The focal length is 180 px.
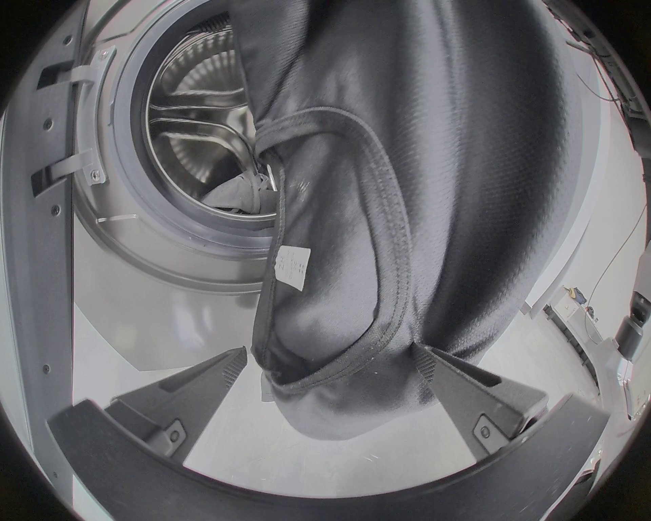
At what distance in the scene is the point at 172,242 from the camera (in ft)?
0.519

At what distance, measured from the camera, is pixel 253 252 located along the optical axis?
0.221 metres

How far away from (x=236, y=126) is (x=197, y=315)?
40.1 centimetres

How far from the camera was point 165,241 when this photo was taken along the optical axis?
0.505 ft

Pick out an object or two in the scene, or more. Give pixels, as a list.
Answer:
- garment (474,170)

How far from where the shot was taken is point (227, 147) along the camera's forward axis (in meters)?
0.342

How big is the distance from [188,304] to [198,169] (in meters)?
0.344

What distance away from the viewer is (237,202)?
0.311 m

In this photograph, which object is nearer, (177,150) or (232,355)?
(232,355)

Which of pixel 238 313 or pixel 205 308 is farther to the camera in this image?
pixel 238 313

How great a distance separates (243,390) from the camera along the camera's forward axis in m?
0.313

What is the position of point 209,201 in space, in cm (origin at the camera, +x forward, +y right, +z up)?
(28.3, -21.5, 10.8)

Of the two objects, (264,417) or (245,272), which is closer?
(245,272)

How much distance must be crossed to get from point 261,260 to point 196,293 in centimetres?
10.2

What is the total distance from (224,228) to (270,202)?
0.565ft

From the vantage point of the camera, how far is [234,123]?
31.0 cm

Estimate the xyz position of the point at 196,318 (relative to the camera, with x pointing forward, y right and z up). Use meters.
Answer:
(0.229, -0.200, -0.091)

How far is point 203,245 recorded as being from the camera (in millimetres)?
180
